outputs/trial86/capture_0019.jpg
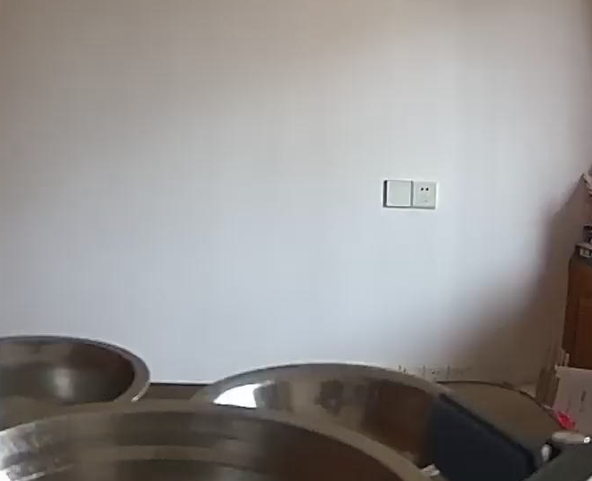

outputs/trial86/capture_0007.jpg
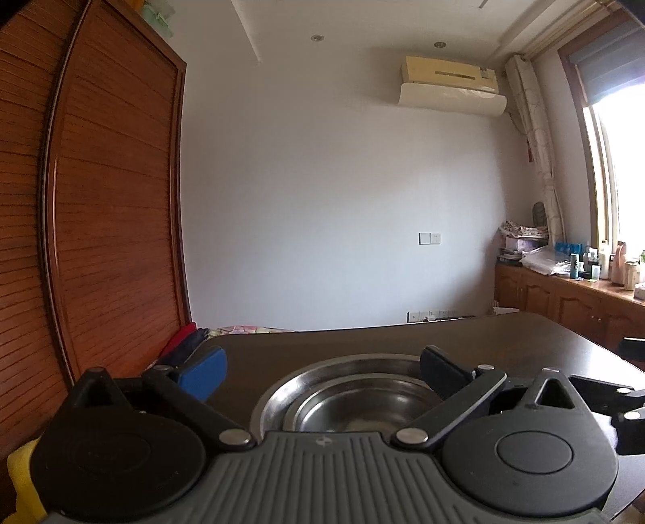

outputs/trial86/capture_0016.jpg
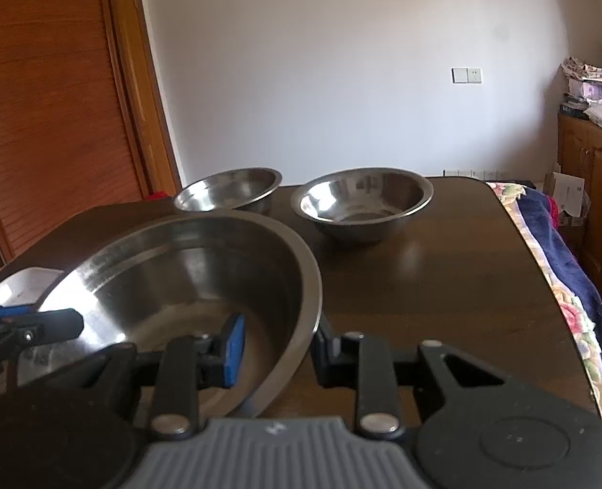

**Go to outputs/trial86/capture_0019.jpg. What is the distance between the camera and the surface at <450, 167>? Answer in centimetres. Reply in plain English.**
About 192 cm from the camera.

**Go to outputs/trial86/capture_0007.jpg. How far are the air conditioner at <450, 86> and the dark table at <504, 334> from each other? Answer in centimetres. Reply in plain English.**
Looks like 190 cm.

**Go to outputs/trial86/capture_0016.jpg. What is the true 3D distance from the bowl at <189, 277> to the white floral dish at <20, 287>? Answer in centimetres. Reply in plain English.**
I get 25 cm.

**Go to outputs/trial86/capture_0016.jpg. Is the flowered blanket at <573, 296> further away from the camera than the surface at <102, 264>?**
Yes

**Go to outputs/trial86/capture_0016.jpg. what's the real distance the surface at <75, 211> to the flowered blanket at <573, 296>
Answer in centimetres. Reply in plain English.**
Looks like 137 cm.

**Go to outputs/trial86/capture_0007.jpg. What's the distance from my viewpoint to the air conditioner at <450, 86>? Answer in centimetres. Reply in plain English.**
Around 159 cm.

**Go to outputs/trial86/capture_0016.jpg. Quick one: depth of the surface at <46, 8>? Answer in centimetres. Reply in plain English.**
69 cm from the camera.

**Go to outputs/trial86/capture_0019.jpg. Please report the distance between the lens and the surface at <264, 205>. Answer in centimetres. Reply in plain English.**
That's 192 cm.

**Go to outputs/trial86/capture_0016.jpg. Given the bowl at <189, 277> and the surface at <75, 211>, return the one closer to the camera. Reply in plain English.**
Looks like the bowl at <189, 277>.

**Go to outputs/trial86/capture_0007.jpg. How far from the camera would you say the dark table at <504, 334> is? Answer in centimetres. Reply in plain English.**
Around 42 cm.

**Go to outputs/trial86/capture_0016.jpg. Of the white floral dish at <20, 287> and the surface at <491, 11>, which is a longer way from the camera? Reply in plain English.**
Farther: the surface at <491, 11>

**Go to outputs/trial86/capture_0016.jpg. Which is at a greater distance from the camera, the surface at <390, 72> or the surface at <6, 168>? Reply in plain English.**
The surface at <390, 72> is further.

